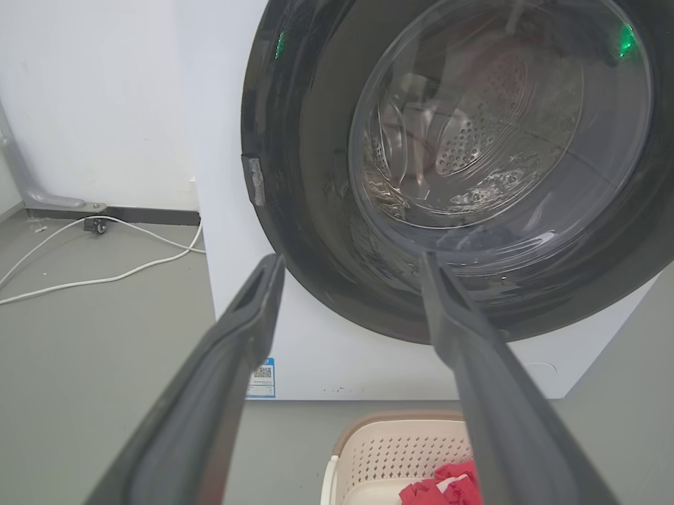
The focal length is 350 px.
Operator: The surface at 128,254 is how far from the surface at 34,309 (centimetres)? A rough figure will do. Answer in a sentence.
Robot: It comes to 25 cm.
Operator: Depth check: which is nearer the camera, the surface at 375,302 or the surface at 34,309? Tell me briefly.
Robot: the surface at 375,302
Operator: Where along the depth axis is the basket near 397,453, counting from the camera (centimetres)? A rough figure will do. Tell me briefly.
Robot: Roughly 51 cm from the viewpoint.
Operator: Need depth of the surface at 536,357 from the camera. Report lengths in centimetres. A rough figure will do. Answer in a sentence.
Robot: It's roughly 55 cm from the lens.
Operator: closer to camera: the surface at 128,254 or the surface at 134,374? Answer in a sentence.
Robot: That would be the surface at 134,374.
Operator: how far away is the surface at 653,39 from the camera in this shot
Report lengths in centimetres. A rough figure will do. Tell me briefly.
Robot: Somewhere near 26 cm.
